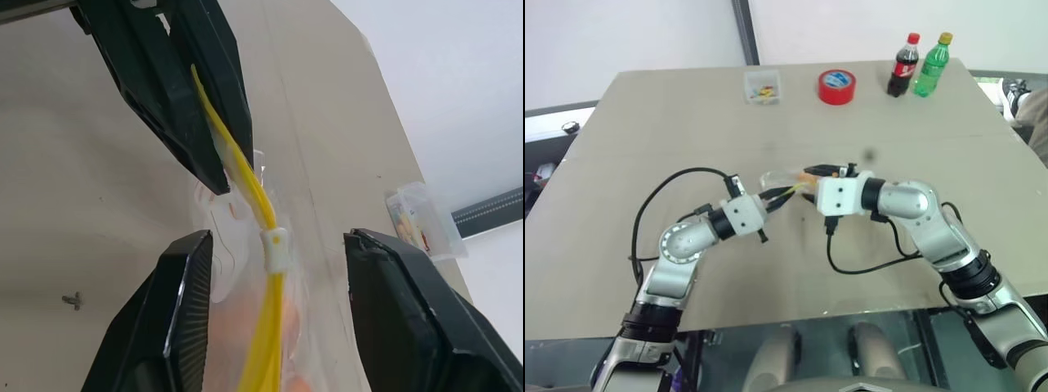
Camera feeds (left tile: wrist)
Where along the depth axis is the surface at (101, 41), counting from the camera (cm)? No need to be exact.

approx. 10 centimeters

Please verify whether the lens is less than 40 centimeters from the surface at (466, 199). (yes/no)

no

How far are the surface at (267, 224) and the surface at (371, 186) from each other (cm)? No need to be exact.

approx. 40 centimeters

